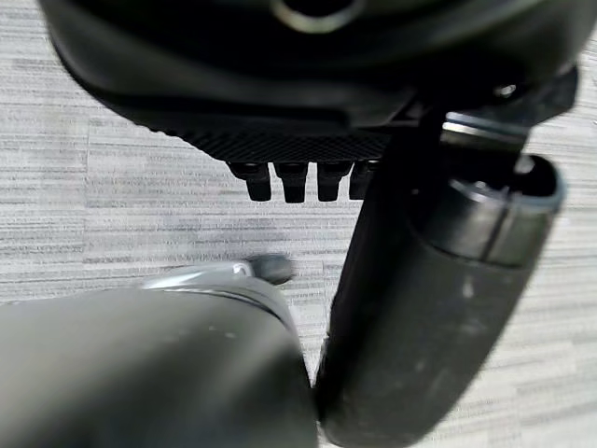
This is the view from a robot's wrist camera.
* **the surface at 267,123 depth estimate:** 0.06 meters
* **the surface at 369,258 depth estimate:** 0.06 meters
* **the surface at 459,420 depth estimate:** 0.65 meters
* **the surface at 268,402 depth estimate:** 0.09 meters
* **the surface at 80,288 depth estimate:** 0.53 meters
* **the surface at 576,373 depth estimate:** 0.73 meters
